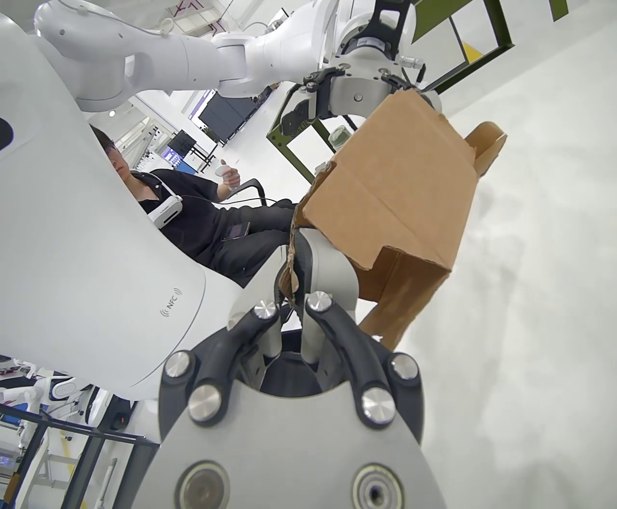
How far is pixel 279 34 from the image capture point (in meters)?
0.357

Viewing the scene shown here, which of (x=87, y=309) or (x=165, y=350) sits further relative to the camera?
(x=165, y=350)

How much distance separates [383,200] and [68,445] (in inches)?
166.56

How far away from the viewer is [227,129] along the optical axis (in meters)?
5.395

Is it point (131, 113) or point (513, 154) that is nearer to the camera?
point (513, 154)

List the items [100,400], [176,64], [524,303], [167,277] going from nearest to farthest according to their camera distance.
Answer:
1. [524,303]
2. [167,277]
3. [176,64]
4. [100,400]

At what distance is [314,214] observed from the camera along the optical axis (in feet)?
0.321

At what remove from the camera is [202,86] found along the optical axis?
0.417 metres

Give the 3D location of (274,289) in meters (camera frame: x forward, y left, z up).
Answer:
(0.094, 0.009, -0.018)

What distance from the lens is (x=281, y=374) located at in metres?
0.697

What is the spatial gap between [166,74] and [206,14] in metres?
7.630

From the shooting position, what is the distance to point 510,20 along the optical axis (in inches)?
52.06

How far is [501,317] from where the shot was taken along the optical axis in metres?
0.229

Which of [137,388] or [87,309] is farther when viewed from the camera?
[137,388]

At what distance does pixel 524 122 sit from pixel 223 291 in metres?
0.539

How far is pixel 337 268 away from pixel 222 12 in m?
8.132

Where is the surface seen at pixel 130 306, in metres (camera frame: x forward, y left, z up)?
(0.260, 0.190, -0.070)

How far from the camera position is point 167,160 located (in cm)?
525.7

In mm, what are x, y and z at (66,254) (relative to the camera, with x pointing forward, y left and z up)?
(214, 222, -9)

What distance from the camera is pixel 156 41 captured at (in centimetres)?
33.8

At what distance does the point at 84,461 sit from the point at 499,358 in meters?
2.397

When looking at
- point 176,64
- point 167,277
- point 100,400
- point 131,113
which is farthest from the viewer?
point 131,113

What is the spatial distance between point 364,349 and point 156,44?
19.74 inches
